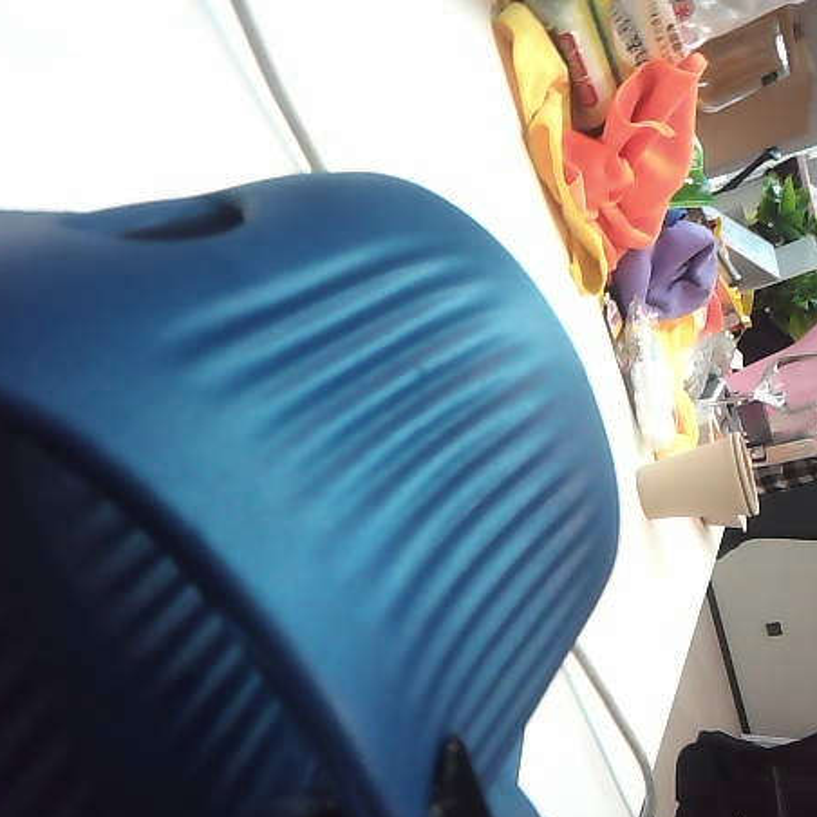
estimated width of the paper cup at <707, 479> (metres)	0.062
